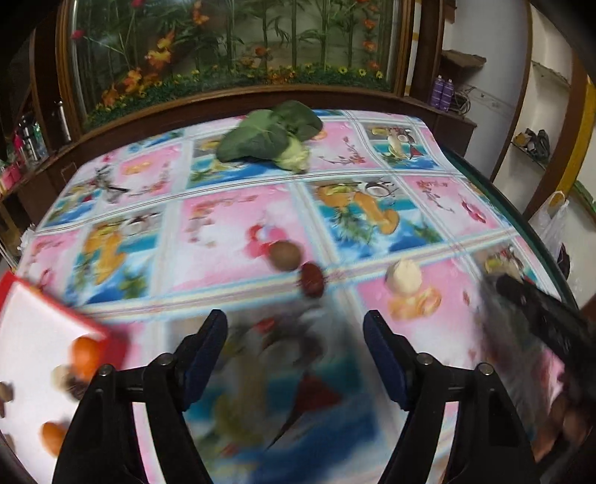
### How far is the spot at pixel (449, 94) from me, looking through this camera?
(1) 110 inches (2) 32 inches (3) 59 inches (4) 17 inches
(2)

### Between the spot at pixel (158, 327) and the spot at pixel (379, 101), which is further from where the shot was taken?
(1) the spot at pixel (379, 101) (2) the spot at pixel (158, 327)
(1)

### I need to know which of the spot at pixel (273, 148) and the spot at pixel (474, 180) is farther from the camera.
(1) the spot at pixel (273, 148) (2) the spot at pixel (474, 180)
(2)

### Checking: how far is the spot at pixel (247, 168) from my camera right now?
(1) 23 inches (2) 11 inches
(2)

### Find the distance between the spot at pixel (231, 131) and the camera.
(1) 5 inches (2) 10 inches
(2)

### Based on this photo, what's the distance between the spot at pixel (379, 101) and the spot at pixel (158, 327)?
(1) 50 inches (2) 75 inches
(1)

